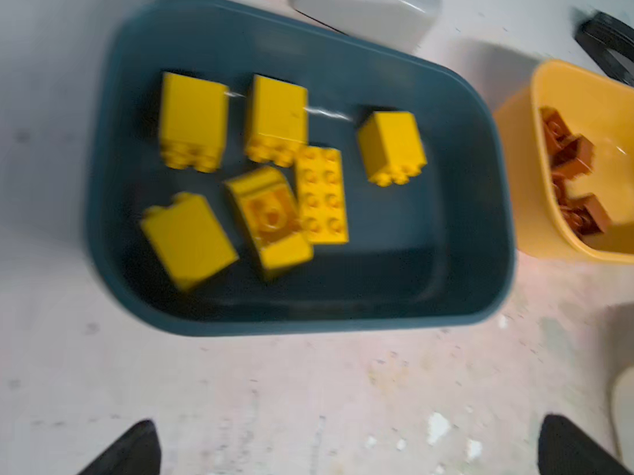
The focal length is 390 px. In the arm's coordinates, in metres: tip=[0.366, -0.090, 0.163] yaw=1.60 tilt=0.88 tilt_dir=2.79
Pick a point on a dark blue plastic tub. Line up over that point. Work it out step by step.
Dark blue plastic tub: pixel (422, 268)
Going straight down, the gripper lands at: (238, 383)
Error right in the picture ≈ 0.130 m
Error up in the picture ≈ 0.069 m
Picture right, in the arm's axes = (cos(yaw), sin(yaw)) = (cos(1.60), sin(1.60)) = (-0.029, 1.000)
Picture up, in the arm's axes = (-sin(yaw), cos(yaw)) = (-1.000, -0.029)
Move = error right · picture right + error up · picture up = 0.130 · (-0.029, 1.000) + 0.069 · (-1.000, -0.029) = (-0.073, 0.128) m
Goal = tip + move = (0.366, -0.090) + (-0.073, 0.128) = (0.293, 0.038) m
Length of the move = √((-0.073)² + 0.128²) = 0.147 m
Lined up already (within 0.02 m)? 0.147 ≥ 0.02, so no
